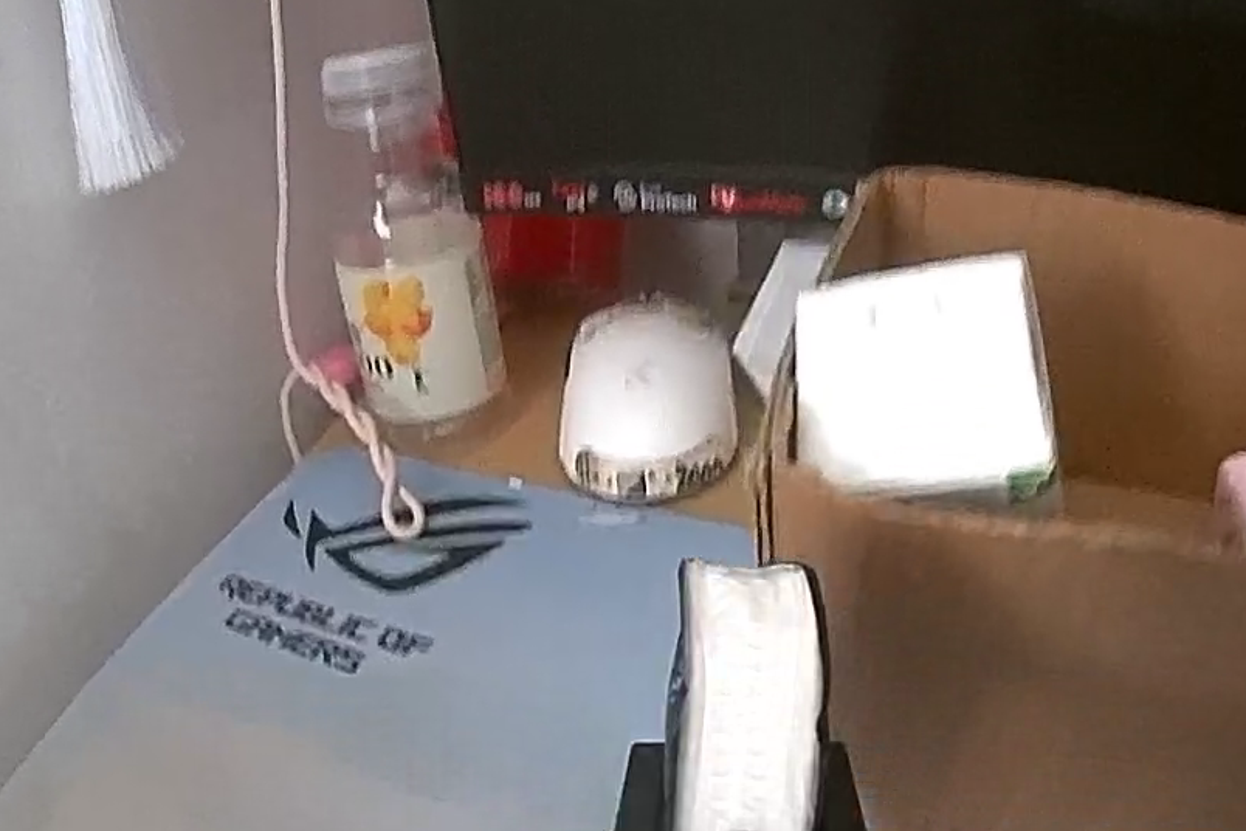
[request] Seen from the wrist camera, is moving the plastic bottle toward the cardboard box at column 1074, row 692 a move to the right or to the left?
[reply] right
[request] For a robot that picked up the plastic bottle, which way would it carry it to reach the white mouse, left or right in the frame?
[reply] right
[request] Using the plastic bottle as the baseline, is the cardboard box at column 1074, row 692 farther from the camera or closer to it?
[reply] closer
